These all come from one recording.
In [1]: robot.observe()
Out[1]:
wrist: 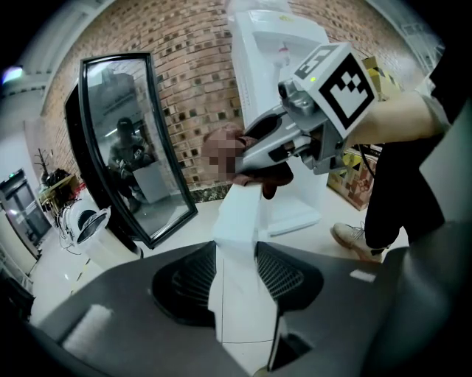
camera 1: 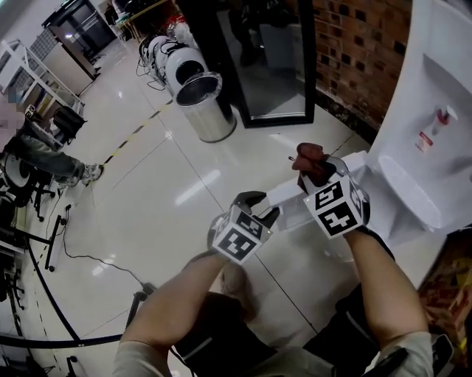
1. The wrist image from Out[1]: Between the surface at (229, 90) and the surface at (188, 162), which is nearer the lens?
surface at (229, 90)
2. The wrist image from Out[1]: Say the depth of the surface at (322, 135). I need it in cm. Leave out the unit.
8.9
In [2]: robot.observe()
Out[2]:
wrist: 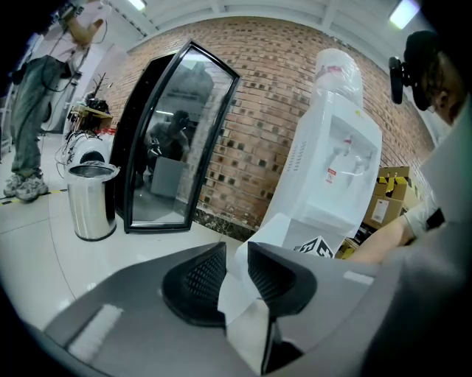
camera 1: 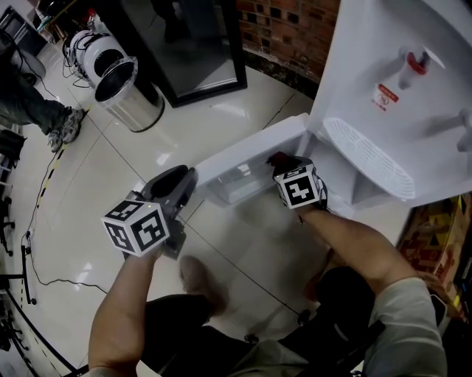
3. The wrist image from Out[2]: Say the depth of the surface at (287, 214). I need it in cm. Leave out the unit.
31.6
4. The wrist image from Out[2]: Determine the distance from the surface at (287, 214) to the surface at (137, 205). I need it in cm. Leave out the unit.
66.1
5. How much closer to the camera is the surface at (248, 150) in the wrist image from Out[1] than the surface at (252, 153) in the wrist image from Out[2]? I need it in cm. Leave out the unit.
55.5
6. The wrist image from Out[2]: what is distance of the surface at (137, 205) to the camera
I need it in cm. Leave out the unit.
44.7
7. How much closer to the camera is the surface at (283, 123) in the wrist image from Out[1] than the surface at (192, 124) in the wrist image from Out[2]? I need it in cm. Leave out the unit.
41.0
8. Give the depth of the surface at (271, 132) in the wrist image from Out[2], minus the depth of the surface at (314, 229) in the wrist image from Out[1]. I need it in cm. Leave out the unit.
19.4
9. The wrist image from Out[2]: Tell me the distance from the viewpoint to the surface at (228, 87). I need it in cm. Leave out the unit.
52.0
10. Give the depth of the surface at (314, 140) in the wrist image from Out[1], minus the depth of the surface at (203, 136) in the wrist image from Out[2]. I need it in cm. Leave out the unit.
-46.2
